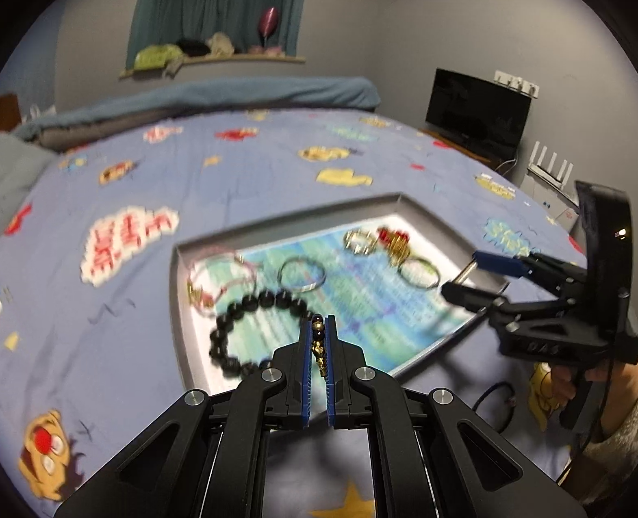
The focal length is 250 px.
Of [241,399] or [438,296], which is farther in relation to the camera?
[438,296]

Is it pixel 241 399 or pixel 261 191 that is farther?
pixel 261 191

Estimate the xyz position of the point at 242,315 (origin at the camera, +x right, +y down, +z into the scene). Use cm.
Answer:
(-6.5, 4.8, 20.1)

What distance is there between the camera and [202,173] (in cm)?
40.7

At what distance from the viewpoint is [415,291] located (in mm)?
239

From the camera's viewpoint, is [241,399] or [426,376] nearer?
[241,399]

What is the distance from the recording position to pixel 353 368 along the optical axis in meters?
0.082

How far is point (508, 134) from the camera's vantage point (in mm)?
978

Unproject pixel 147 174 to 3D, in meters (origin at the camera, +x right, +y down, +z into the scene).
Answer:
(-0.346, -0.172, 0.398)

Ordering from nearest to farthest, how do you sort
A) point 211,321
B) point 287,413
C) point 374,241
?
point 287,413 < point 211,321 < point 374,241

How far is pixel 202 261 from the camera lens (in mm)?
239

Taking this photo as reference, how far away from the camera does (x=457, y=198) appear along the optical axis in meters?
0.429

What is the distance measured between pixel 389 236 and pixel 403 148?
1.574ft

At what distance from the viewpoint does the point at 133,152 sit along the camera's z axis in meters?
0.490

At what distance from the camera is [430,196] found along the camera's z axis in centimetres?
41.5

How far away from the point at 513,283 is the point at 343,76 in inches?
99.13

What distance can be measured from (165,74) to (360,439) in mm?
2314

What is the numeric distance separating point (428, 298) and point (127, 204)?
1.465ft

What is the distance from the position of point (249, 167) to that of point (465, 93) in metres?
1.523

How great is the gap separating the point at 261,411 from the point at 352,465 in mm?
114

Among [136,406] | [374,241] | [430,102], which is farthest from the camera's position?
[430,102]

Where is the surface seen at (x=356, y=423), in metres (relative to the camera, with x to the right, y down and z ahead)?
(0.011, 0.050, 0.063)

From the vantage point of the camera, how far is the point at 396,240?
11.26 inches
